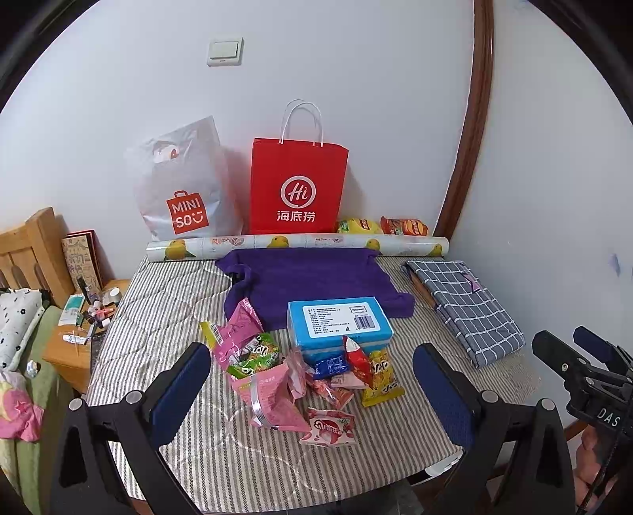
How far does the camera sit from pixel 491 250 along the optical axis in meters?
0.645

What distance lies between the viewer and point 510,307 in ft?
1.854

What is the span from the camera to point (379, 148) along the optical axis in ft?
2.108

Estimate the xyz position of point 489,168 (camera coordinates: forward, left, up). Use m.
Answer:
(0.597, -0.593, 0.356)

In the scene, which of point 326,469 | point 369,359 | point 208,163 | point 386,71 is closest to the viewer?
point 326,469

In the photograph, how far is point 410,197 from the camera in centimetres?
76.8

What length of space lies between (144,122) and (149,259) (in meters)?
0.382

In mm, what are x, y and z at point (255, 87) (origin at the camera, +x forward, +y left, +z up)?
(471, 144, 476)

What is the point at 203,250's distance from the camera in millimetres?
525

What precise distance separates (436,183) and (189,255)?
0.819 meters

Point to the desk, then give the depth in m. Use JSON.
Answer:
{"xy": [190, 300], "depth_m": 0.440}

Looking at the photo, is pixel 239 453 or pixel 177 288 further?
pixel 177 288

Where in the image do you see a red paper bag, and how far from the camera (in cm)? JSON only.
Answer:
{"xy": [297, 185], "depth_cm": 55.2}

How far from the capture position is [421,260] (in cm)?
67.5

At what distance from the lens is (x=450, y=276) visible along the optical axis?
1.929 ft

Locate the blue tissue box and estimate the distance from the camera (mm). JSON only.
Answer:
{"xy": [339, 323], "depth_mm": 366}

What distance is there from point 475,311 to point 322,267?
1.301 ft

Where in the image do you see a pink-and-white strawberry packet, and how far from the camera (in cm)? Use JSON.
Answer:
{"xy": [328, 428], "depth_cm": 26.4}

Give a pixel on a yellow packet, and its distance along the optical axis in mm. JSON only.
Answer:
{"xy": [381, 379], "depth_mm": 310}

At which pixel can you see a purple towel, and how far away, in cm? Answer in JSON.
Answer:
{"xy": [313, 281], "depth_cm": 53.4}

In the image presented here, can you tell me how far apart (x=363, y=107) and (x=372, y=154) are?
0.149 meters

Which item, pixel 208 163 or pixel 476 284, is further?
pixel 476 284

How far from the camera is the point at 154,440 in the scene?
0.050 metres
